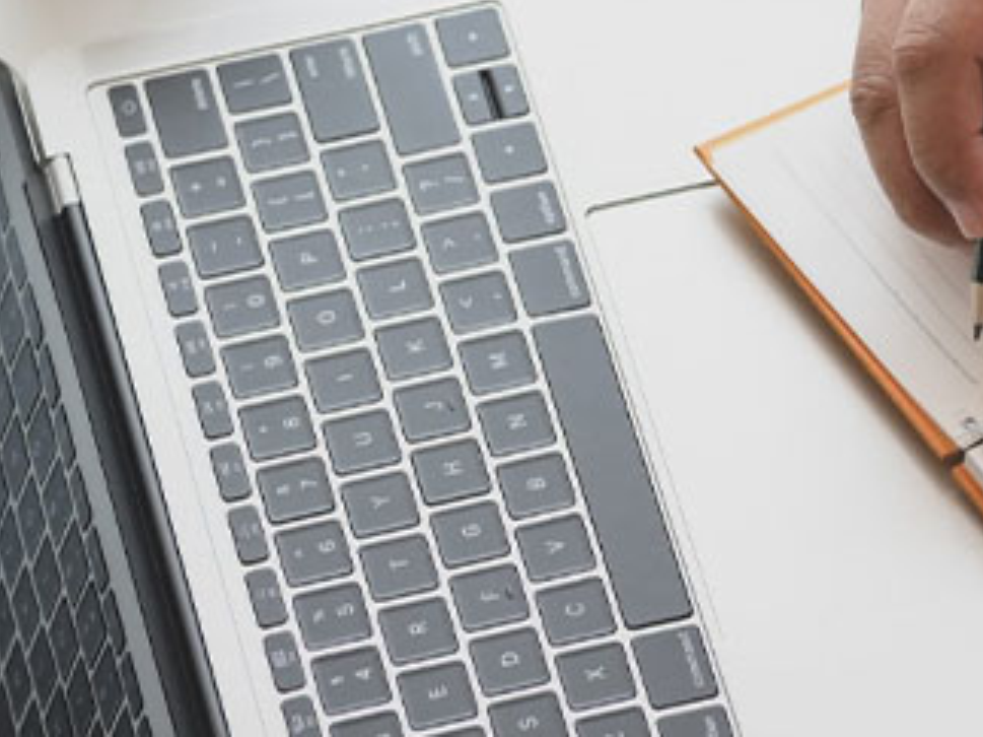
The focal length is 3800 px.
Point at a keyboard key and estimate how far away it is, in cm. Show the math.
Pixel: (613, 473)
Endpoints: (564, 321), (661, 619)
Size in pixels = sqrt((661 - 564)^2 + (619 - 321)^2) = 313 px
Physical size: about 8.5 cm
Depth = focal length * physical size / size in pixels = 3800 * 8.5 / 313 = 103.2 cm
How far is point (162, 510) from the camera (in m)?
1.01
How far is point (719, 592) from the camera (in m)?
1.01
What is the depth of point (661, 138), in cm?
108.9
